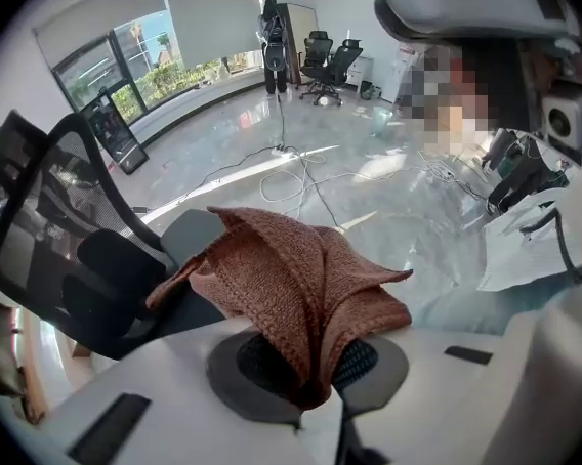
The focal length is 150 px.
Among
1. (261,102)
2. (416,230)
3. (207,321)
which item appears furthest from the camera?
(261,102)

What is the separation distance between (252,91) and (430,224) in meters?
3.679

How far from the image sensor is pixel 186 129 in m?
1.854

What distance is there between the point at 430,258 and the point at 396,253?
301 millimetres

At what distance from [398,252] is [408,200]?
522 mm

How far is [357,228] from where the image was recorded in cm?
99.5

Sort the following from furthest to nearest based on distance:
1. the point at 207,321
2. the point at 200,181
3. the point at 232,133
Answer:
1. the point at 232,133
2. the point at 200,181
3. the point at 207,321

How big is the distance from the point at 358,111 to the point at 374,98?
109.6cm

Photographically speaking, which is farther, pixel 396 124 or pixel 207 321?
pixel 396 124

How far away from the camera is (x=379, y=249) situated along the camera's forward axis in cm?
91.8

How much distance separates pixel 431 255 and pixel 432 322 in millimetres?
464

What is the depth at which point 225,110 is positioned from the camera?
204.5cm

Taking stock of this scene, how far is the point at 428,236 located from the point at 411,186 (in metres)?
0.502

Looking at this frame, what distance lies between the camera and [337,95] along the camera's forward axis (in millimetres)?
2020

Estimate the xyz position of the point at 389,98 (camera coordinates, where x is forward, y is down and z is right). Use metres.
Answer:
(2.239, -2.794, 1.999)

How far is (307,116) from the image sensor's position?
5.825 ft

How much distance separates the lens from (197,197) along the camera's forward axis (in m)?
1.210

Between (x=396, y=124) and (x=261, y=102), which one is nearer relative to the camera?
(x=396, y=124)

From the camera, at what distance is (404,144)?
57.73 inches

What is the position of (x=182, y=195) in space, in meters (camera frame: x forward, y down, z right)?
(1.237, -0.335, -0.977)

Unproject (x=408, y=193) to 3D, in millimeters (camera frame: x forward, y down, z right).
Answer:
(1120, -347, 1017)

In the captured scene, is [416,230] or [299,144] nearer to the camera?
[416,230]

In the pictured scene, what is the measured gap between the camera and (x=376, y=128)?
1489mm
